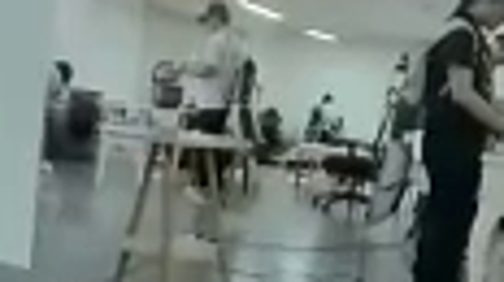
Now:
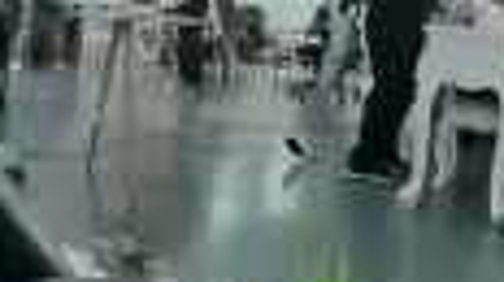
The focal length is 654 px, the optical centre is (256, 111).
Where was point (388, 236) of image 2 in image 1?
out of view
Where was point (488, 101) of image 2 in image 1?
out of view
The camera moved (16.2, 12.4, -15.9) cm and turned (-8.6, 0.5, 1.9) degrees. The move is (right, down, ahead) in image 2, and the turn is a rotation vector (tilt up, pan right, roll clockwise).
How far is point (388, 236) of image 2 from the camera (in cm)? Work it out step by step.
In image 1: out of view, so can't triangulate
Depth by eye ≈ 237.3 cm
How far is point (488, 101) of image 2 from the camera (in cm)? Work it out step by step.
In image 1: out of view, so can't triangulate
Depth by eye ≈ 280.2 cm
